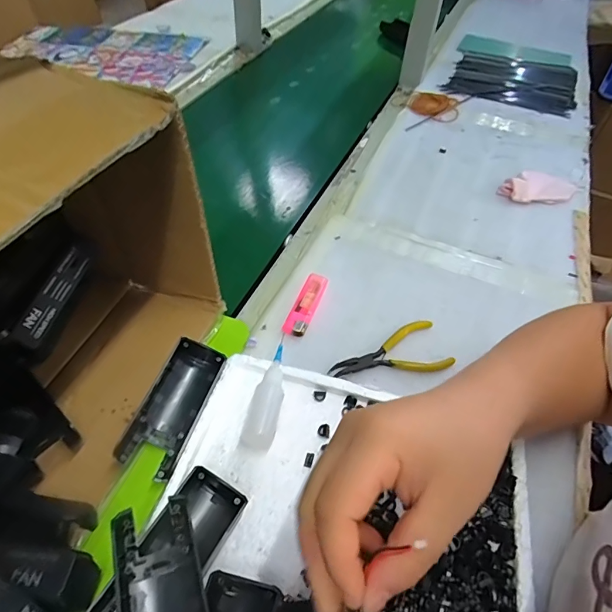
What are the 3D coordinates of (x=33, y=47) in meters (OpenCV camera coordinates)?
(-0.521, -0.496, 0.824)

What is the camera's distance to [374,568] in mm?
186

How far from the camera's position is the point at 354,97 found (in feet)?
3.994

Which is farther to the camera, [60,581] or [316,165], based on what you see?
[316,165]

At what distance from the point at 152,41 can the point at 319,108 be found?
599 millimetres

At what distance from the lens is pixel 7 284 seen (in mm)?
351

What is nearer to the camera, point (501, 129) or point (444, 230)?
point (444, 230)

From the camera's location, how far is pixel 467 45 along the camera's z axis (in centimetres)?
87.2

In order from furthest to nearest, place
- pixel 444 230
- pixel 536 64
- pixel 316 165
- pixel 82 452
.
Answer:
pixel 316 165
pixel 536 64
pixel 444 230
pixel 82 452

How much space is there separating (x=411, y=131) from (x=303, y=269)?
0.348m

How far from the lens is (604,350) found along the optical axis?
0.310 metres

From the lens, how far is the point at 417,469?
19.0 centimetres

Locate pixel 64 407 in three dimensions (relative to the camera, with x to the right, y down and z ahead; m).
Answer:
(-0.202, 0.085, 0.360)

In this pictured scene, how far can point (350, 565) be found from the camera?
181 mm

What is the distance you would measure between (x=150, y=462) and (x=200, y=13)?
92.3 cm

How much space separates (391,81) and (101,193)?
934 mm

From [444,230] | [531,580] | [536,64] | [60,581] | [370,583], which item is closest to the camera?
[370,583]

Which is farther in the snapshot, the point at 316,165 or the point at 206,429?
the point at 316,165

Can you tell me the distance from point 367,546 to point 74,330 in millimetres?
331

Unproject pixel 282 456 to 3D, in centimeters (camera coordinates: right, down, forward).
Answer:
(-1.8, 11.6, 33.2)

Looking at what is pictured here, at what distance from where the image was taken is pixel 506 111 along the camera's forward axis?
2.456 ft

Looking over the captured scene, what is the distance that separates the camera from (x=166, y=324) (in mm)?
413

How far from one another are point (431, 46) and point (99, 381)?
791mm
